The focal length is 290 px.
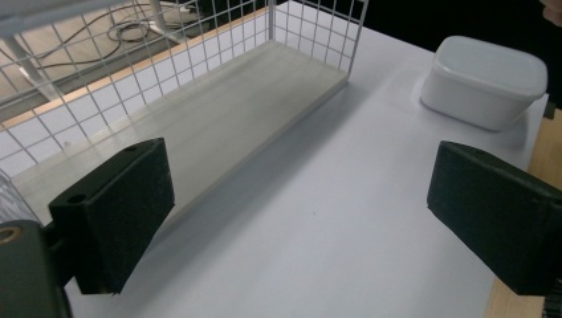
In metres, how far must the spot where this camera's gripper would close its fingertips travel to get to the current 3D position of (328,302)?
0.16

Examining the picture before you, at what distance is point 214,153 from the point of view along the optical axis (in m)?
0.31

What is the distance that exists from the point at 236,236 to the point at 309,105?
192mm

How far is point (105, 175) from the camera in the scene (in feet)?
0.23

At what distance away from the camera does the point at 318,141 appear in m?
0.35

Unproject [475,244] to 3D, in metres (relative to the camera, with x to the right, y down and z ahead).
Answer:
(0.054, 0.024, 0.079)

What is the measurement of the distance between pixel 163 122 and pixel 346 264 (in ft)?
0.82

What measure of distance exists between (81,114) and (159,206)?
1.120ft

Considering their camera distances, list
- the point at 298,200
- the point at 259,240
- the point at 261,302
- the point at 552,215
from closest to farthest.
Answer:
the point at 552,215
the point at 261,302
the point at 259,240
the point at 298,200

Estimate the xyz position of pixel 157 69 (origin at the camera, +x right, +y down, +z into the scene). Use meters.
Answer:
(-0.180, -0.130, 0.419)

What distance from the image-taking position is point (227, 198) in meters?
0.29

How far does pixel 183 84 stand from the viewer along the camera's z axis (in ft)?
1.30

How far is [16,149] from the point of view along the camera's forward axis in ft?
1.02

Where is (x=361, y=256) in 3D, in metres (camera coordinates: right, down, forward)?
(0.072, 0.087, 0.254)

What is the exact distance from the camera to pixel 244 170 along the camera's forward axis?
312 millimetres

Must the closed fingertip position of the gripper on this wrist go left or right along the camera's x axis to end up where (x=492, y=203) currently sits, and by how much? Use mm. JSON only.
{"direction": "right", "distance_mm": 44}

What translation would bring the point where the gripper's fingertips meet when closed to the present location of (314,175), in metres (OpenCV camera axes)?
(0.027, 0.012, 0.199)

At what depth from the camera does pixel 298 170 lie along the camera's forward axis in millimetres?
315

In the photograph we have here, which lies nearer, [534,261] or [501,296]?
[534,261]

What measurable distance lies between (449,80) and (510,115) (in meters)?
0.09

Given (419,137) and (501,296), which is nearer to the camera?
(501,296)

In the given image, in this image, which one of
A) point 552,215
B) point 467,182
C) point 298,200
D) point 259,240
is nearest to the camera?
point 552,215

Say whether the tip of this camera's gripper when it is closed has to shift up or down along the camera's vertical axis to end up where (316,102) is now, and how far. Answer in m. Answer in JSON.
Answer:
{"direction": "up", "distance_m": 0.080}

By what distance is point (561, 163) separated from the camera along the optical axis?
1.140 feet

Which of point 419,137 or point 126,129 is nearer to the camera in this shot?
point 126,129

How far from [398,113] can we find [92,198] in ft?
1.28

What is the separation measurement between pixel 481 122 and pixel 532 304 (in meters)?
0.22
